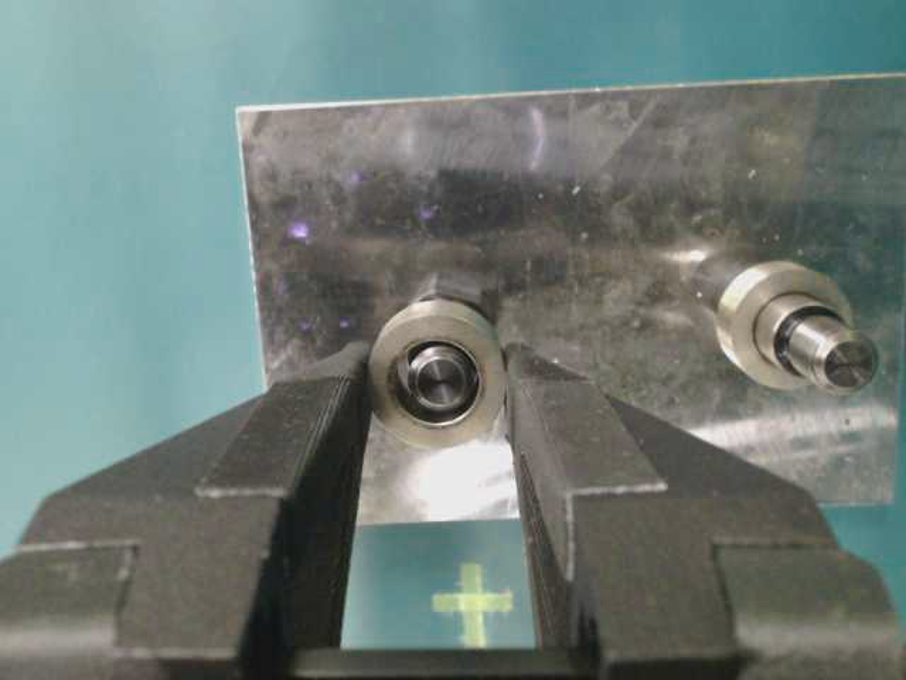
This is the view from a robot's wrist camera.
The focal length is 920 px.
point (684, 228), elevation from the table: 2.5 cm
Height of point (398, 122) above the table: 2.5 cm
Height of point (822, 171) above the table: 2.5 cm
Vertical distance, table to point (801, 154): 2.5 cm
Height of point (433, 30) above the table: 0.0 cm
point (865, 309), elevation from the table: 2.5 cm
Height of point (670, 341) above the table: 2.5 cm
